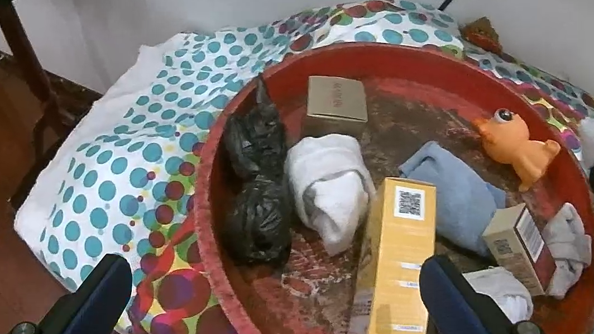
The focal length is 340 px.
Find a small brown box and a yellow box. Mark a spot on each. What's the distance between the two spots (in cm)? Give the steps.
Small brown box: pixel (337, 103), depth ≈ 24.5 cm
Yellow box: pixel (389, 314), depth ≈ 14.2 cm
Difference across the image ≈ 11.3 cm
Depth difference = 24.5 - 14.2 = 10.3 cm
Straight-line distance = sqrt(difference across the image^2 + depth difference^2) = sqrt(11.3^2 + 10.3^2) = 15.3 cm
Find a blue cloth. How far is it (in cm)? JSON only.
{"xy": [467, 203], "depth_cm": 20.6}
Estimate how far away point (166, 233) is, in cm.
36.7
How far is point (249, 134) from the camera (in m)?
0.22
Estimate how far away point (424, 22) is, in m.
0.37
